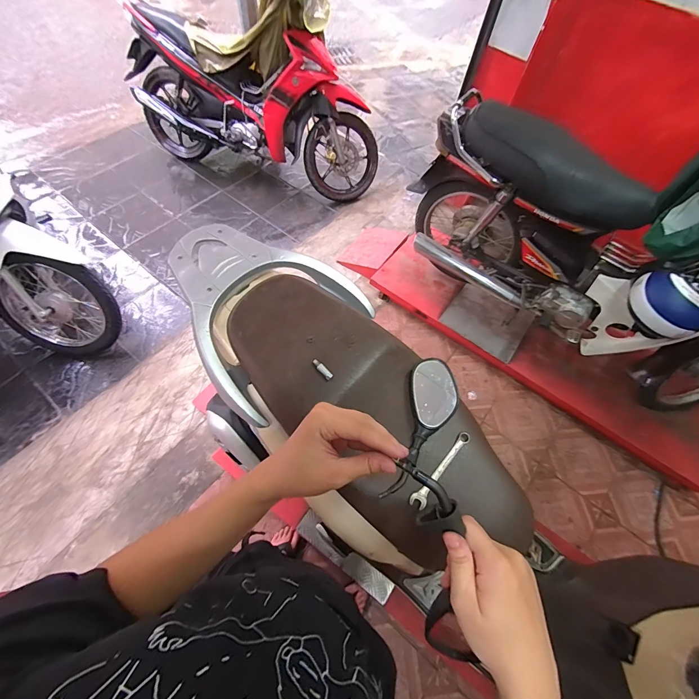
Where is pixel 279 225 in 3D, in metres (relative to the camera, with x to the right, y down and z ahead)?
(-0.456, -0.811, 2.222)

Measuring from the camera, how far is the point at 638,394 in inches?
57.39

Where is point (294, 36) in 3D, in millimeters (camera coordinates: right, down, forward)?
(-290, -1637, 1773)

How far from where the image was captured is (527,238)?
1.321 m

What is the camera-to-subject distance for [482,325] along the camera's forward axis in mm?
1770

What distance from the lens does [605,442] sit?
5.173ft

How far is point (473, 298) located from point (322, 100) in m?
1.491

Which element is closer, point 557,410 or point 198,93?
point 557,410

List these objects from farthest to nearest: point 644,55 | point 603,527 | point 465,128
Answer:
point 644,55, point 603,527, point 465,128

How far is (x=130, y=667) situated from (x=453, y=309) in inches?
67.97

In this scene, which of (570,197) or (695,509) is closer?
(570,197)

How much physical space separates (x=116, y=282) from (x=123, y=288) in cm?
6.9

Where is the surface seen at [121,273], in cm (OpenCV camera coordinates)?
(-137.7, -45.7, 204.3)

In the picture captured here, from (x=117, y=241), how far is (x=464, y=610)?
8.425ft

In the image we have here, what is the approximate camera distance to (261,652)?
279 millimetres

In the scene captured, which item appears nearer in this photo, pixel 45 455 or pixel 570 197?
pixel 570 197

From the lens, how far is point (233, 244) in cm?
73.4

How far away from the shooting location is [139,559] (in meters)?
0.338

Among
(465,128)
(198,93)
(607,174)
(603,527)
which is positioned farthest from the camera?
(198,93)

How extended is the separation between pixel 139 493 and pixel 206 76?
2293mm

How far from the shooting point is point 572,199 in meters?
1.158

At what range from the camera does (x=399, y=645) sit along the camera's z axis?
3.903 ft

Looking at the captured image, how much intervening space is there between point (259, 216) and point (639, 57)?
212.3 centimetres
